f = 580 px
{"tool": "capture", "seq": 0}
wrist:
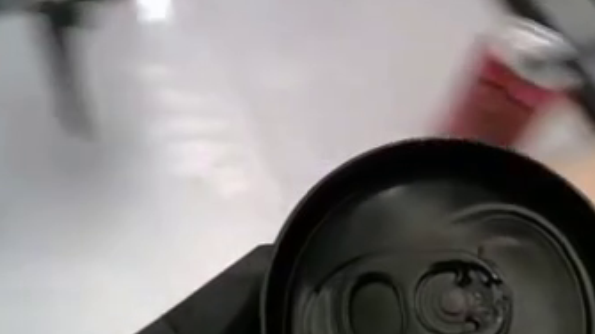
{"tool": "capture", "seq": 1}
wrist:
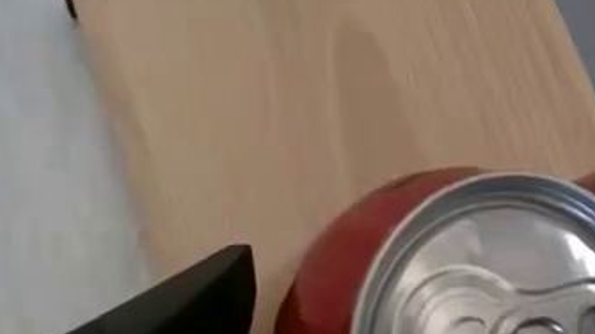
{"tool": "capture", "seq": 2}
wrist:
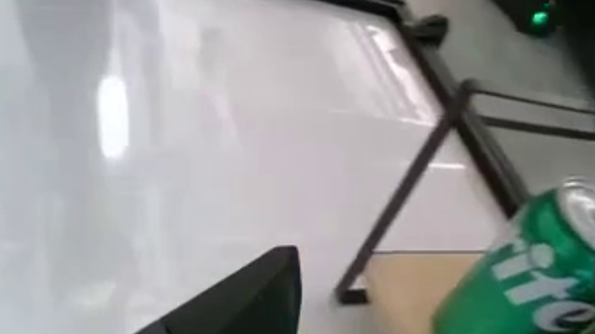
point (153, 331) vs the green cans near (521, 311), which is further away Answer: The green cans near (521, 311)
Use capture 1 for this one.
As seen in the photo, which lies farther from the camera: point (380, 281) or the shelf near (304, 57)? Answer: The shelf near (304, 57)
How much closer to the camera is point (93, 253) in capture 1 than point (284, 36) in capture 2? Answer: 37.5 cm
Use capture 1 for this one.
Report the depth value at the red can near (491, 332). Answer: ~7.8 cm
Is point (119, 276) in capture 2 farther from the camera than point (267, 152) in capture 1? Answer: Yes
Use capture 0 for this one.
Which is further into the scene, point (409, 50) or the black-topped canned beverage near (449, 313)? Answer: Point (409, 50)
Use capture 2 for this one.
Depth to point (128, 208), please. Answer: ~38.8 cm
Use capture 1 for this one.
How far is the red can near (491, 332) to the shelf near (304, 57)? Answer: ~15.6 cm
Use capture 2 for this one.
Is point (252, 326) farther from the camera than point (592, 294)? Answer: No
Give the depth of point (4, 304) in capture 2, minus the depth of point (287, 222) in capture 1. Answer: 11.7 cm
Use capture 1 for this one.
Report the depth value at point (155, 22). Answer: ~21.2 cm
